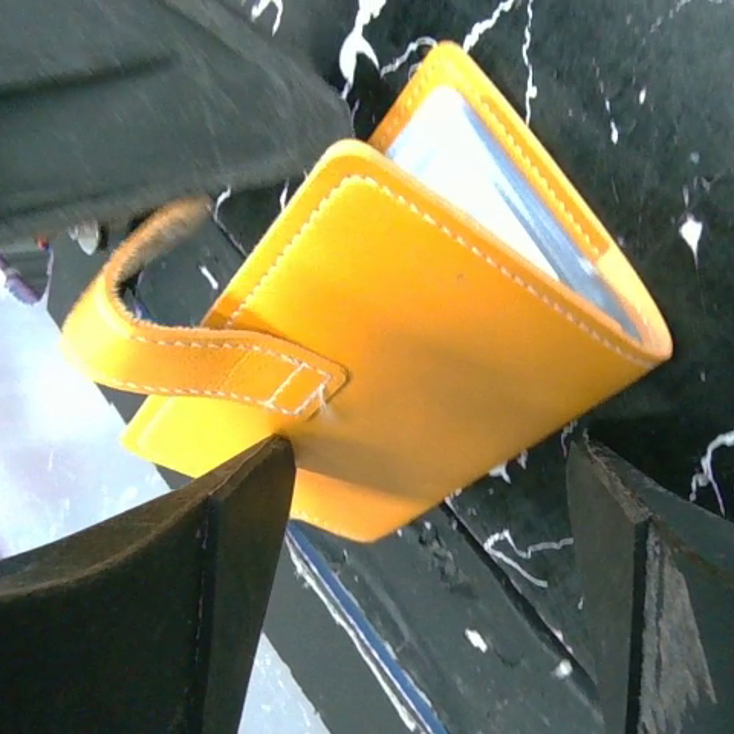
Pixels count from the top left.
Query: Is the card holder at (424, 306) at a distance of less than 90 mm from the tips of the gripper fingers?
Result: Yep
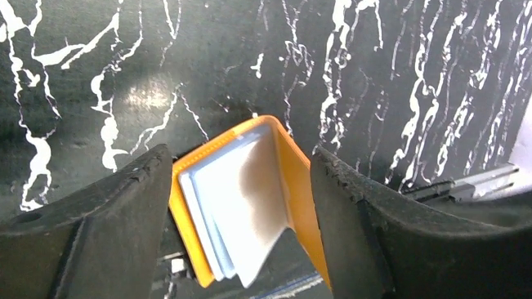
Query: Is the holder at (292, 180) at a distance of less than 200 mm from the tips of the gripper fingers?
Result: Yep
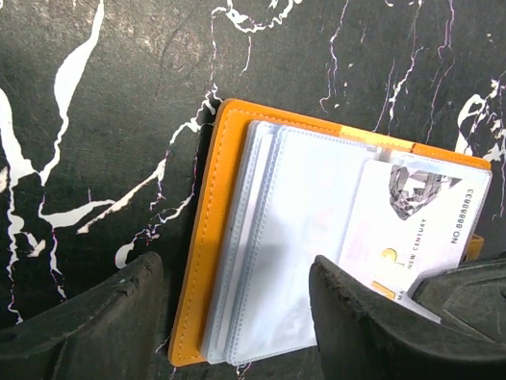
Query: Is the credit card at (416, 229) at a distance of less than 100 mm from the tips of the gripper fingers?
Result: Yep
